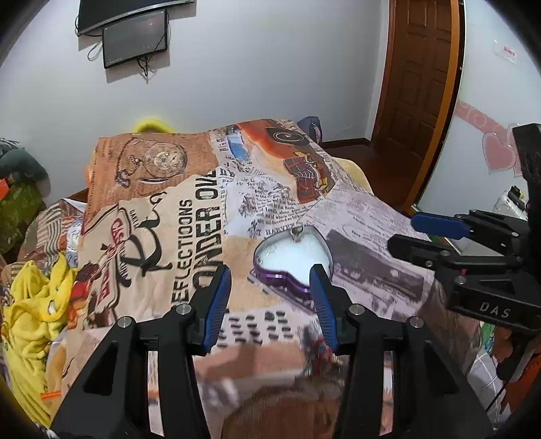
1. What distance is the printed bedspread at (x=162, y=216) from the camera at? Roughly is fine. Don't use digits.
thirty centimetres
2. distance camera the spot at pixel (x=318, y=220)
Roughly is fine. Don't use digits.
thirty-three centimetres
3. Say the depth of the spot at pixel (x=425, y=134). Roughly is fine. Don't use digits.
one hundred thirty-one centimetres
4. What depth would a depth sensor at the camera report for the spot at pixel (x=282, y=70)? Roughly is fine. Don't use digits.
one hundred twenty centimetres
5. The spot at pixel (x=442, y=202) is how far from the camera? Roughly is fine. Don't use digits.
ninety-two centimetres
